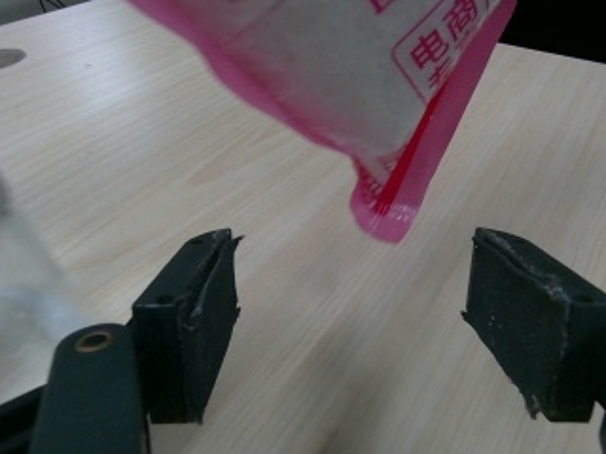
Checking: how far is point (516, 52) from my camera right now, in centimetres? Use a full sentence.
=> Point (516, 52) sits 32.0 centimetres from the camera.
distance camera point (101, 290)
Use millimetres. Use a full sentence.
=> The camera sees point (101, 290) at a depth of 162 millimetres.
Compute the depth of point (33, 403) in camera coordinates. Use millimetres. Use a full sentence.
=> In camera coordinates, point (33, 403) has a depth of 62 millimetres.
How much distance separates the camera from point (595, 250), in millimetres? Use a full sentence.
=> In this image, the depth of point (595, 250) is roughly 168 millimetres.
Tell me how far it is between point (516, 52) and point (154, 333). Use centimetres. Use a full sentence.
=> As the crow flies, point (516, 52) to point (154, 333) is 35.6 centimetres.
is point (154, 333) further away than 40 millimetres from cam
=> Yes.
